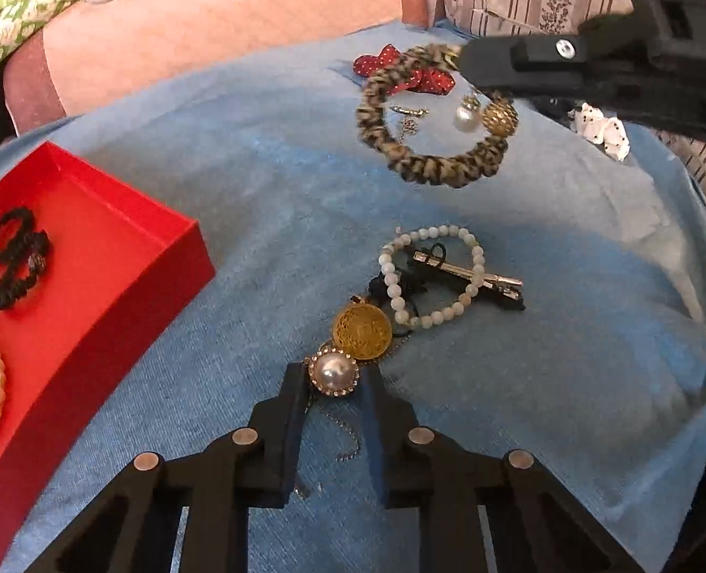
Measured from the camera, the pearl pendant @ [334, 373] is 0.115 metres away.
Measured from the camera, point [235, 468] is 0.065 metres away.
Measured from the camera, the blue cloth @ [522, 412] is 0.117 metres away.
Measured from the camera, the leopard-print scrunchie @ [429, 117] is 0.254 metres away.
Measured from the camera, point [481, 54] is 0.081 metres away.
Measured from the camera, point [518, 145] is 0.243 metres away.
